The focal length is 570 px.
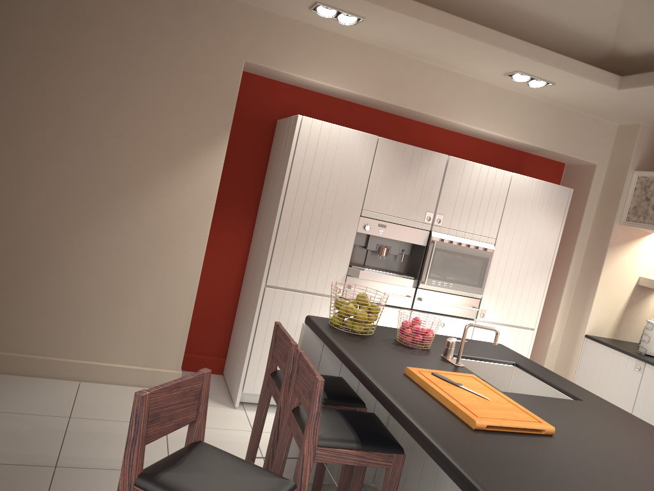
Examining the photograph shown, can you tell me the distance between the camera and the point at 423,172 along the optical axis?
177 inches

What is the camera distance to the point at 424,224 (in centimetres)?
457

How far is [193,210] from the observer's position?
4.30 m

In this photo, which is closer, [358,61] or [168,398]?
[168,398]

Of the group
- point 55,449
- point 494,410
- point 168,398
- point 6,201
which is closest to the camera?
point 168,398

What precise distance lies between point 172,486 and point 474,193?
140 inches

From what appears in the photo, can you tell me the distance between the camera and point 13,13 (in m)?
3.76

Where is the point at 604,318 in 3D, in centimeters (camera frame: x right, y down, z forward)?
(261, 72, 532)

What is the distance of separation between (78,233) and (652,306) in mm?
5182

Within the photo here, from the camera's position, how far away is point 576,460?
200 cm

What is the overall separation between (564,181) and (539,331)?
5.02ft

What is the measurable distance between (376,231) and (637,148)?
264 centimetres

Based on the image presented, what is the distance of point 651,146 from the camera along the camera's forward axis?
519 cm

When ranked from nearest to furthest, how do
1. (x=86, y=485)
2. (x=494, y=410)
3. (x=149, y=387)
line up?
(x=494, y=410) → (x=86, y=485) → (x=149, y=387)

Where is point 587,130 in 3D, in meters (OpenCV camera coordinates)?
(2.43, -1.04, 5.28)

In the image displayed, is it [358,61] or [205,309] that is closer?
[358,61]

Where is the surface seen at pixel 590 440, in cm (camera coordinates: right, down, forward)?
(105, 79, 225)

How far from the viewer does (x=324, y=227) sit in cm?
432

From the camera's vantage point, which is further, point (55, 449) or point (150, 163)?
point (150, 163)

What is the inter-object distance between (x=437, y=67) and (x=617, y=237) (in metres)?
2.31

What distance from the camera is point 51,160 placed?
156 inches

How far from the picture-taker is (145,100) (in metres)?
4.09

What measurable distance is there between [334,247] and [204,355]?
158 cm
